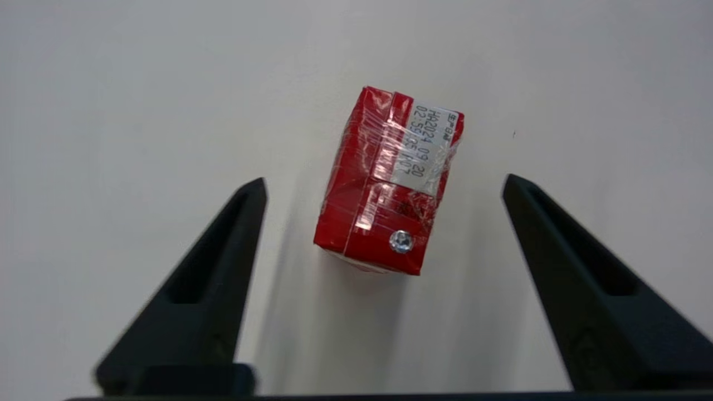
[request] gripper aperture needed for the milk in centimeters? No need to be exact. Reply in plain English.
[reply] About 3 cm.
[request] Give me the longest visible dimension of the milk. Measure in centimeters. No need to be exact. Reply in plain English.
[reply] 5 cm end to end.
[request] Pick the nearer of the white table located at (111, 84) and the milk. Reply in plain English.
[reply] The milk is closer.
